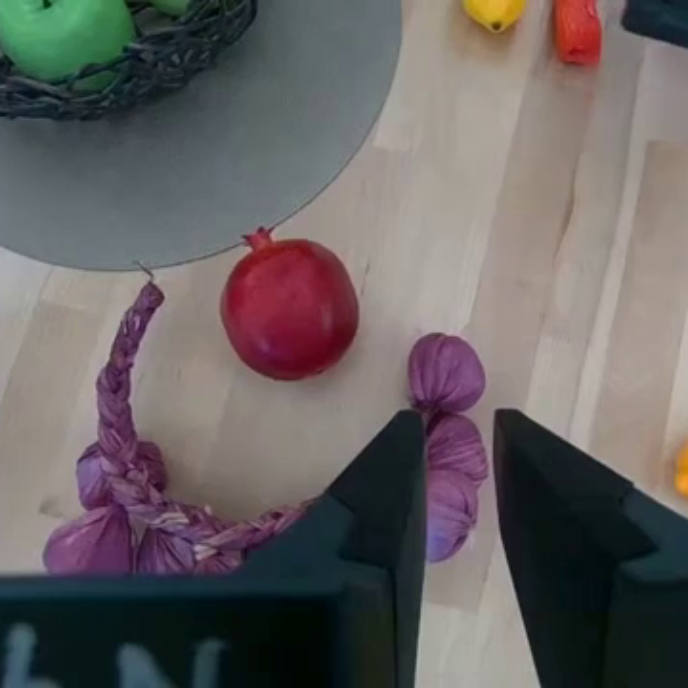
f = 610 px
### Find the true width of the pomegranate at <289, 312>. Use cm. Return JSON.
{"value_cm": 7.9}

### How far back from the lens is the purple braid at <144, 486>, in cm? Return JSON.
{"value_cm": 33.6}

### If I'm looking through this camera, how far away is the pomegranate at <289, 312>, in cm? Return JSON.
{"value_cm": 33.5}

